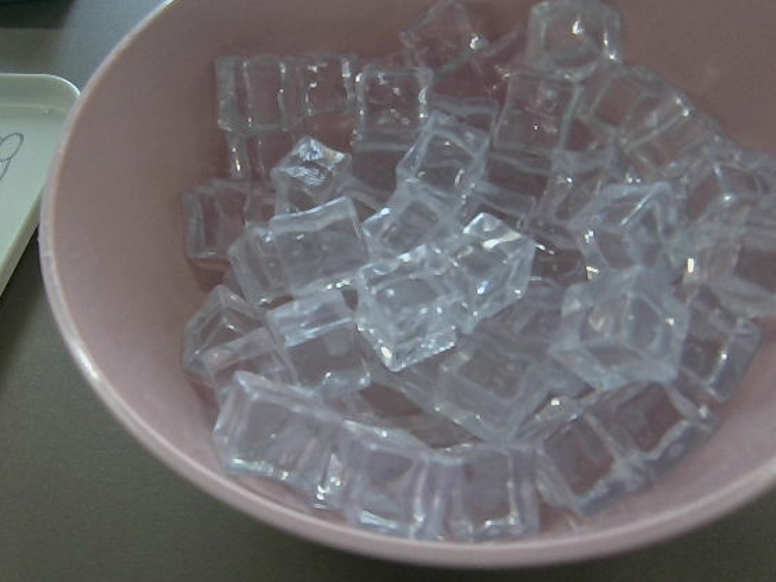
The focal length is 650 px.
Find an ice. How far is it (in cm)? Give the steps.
Location: (623, 330)
Endpoints: (607, 388), (634, 267)
Apparent span = sqrt((634 - 607)**2 + (388 - 267)**2) = 124 px
Real span ~ 3.1 cm
Depth = focal length * real span / apparent span = 650 * 3.1 / 124 = 16.2 cm
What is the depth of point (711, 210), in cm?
17.2
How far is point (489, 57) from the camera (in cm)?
21.7
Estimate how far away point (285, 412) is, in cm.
15.3
